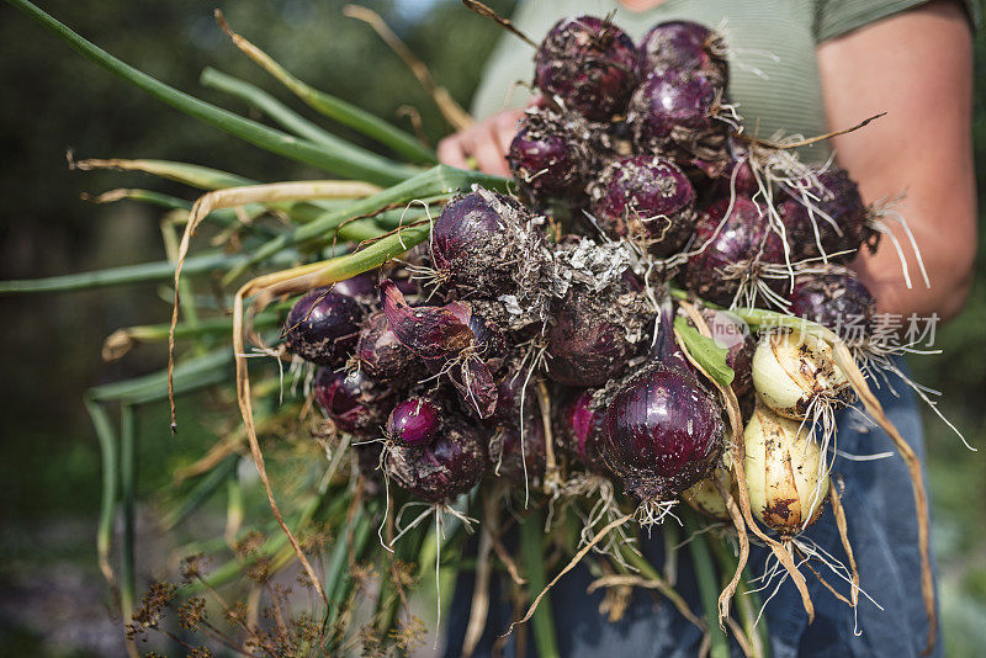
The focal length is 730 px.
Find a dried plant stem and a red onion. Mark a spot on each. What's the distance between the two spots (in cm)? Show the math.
Dried plant stem: at (255, 444), depth ≈ 35.8 cm
Red onion: at (662, 426), depth ≈ 34.7 cm
Gap in the image plane ≈ 19.6 cm
Depth gap = 35.8 − 34.7 = 1.1 cm
Distance = √(gap in the image plane² + depth gap²) = √(19.6² + 1.1²) = 19.6 cm
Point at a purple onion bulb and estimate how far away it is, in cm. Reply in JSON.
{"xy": [588, 67], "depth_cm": 42.0}
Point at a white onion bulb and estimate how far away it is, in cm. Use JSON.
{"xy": [783, 472], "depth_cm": 37.7}
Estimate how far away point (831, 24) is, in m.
0.54
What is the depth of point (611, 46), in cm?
42.5
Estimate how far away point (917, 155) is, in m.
0.49
